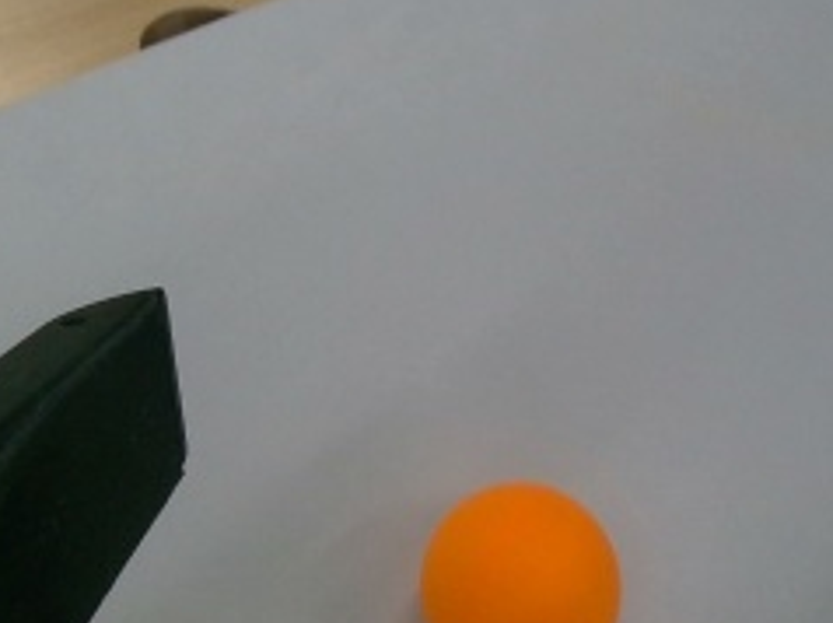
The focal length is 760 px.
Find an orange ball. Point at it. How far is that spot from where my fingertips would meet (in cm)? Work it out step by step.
Where the fingertips would meet: at (540, 318), depth ≈ 11.2 cm
Orange ball: at (519, 575), depth ≈ 14.0 cm
Forward = object depth − fingertip depth = 14.0 − 11.2 = 2.8 cm
Right of the fingertips ≈ -0.1 cm
Down from the fingertips ≈ 4.8 cm
Straight-line distance = √(forward² + right² + down²) = √(2.8² + (-0.1)² + 4.8²) = 5.6 cm
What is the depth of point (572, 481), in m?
0.192
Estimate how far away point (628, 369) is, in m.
0.216
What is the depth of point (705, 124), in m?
0.292
